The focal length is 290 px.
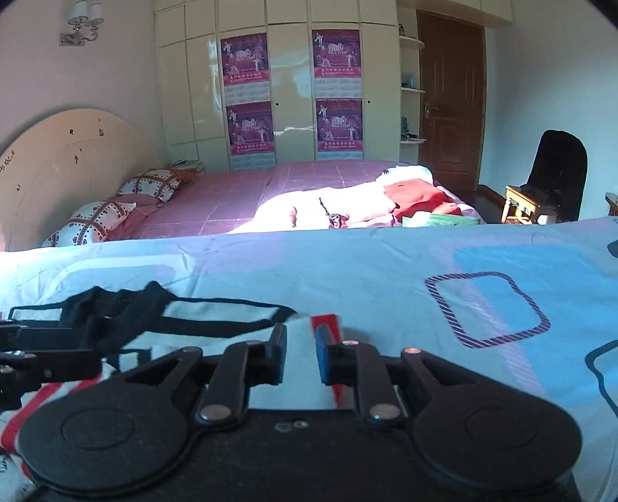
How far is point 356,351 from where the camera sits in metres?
0.093

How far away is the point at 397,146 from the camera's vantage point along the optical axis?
2392mm

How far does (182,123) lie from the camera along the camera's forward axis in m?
2.211

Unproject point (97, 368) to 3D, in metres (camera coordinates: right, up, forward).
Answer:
(-0.172, -0.087, 0.183)

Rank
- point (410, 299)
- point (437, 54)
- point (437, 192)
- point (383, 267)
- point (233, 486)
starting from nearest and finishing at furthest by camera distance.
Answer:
point (233, 486) < point (410, 299) < point (383, 267) < point (437, 192) < point (437, 54)

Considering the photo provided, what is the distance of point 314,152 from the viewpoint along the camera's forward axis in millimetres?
2429

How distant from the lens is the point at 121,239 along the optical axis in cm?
112.9

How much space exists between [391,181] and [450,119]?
2.154 metres

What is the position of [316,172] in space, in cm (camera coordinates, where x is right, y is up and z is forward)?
(7.6, 53.8, 163.8)

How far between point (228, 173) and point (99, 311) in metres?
1.895

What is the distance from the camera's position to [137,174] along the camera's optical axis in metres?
1.819

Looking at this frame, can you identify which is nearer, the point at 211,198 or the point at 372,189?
the point at 372,189

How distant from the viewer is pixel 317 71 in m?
2.012

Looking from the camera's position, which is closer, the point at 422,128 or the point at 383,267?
the point at 383,267

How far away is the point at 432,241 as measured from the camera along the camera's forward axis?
0.346 meters

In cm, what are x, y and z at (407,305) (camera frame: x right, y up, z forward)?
(9.5, -3.8, 25.2)

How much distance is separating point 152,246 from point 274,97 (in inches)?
88.28

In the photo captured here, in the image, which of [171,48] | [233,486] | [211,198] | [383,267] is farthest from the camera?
[171,48]

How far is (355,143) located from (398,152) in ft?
1.353

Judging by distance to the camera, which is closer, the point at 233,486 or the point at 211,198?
the point at 233,486

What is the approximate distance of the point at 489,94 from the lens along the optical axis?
2.346 metres

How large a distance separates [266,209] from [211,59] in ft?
5.928

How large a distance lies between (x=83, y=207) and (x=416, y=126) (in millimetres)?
3012
